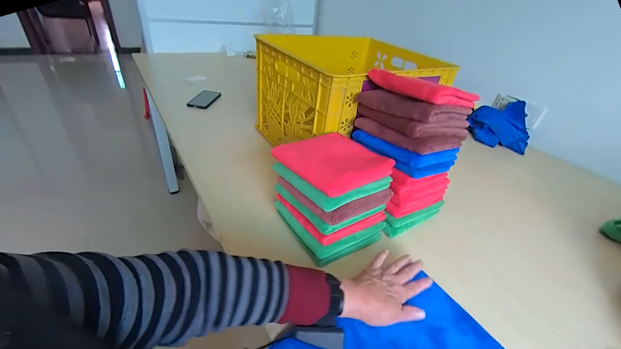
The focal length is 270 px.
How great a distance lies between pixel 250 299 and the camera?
0.322m

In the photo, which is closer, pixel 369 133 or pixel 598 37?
pixel 369 133

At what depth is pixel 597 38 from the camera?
1.038m

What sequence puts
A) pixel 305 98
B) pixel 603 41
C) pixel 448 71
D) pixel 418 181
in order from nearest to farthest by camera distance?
pixel 418 181 → pixel 305 98 → pixel 448 71 → pixel 603 41

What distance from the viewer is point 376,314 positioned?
391mm

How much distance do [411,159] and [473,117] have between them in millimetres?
874

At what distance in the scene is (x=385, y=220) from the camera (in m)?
0.573

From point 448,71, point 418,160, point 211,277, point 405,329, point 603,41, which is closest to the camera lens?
point 211,277

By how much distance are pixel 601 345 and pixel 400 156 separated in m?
0.448

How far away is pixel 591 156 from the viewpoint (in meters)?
1.045

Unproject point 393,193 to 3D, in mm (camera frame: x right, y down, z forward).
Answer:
(165, 38, 545)

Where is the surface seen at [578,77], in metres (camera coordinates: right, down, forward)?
(1.039, -0.374, 1.062)

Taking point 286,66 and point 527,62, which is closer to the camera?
point 286,66

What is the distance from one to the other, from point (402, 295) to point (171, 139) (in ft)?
5.799

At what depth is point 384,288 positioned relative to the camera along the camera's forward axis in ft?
1.388

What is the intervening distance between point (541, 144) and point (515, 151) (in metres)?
0.187

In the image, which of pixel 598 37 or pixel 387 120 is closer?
pixel 387 120

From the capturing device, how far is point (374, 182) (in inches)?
19.24

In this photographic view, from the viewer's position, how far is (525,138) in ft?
3.756

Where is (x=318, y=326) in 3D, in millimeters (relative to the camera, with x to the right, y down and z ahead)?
(11, 205, 369)

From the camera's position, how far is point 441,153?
0.555 meters

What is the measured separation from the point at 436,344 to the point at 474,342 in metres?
0.062

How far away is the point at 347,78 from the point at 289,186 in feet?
0.850
